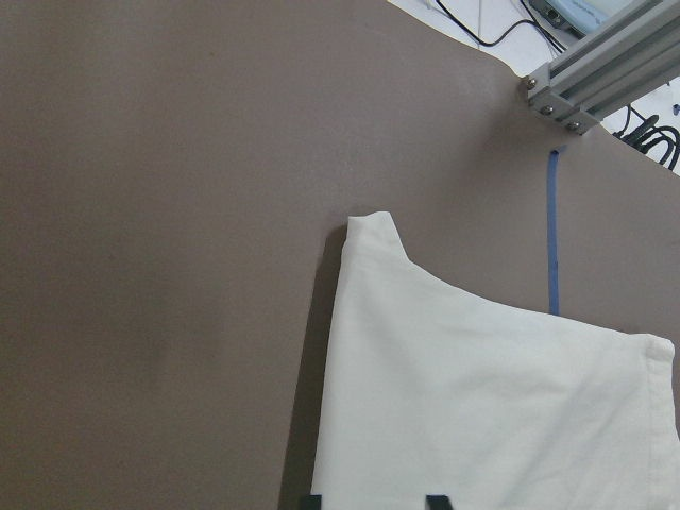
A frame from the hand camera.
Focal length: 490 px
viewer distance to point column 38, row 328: 8 in
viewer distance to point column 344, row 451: 10 in
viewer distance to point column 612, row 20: 14 in
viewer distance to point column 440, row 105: 14 in
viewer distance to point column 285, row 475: 9 in
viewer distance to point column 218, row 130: 11 in
